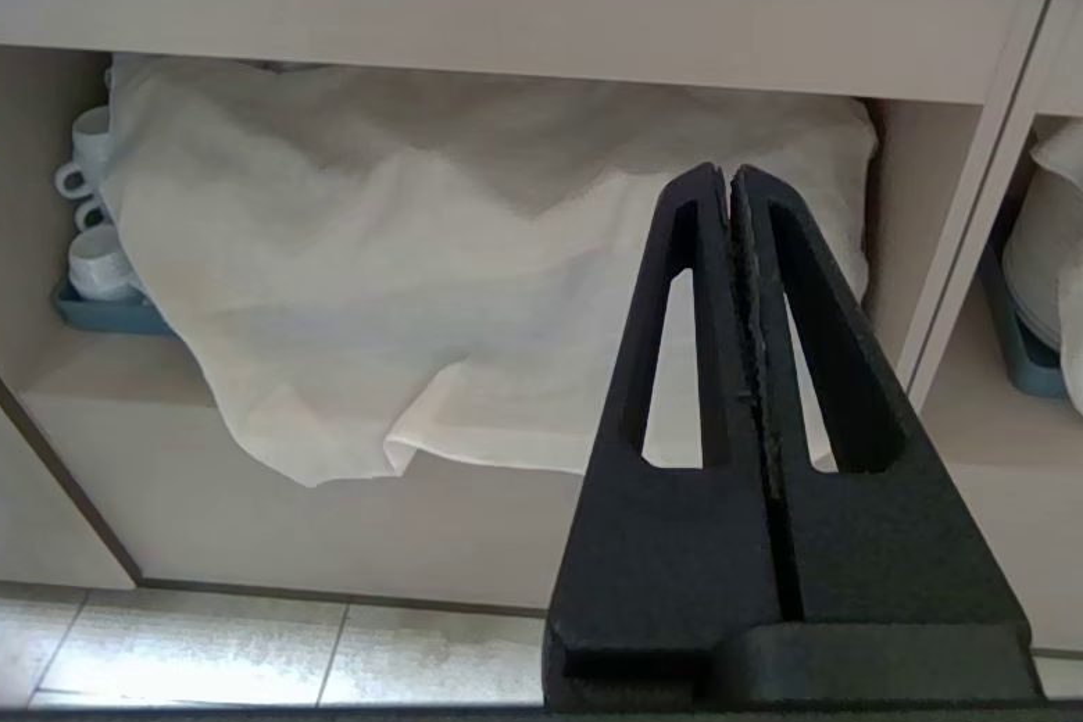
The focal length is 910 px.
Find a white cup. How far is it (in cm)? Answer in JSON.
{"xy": [103, 278], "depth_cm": 87.4}
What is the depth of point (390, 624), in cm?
109.5
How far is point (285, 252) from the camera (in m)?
0.822
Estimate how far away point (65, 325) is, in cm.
89.7
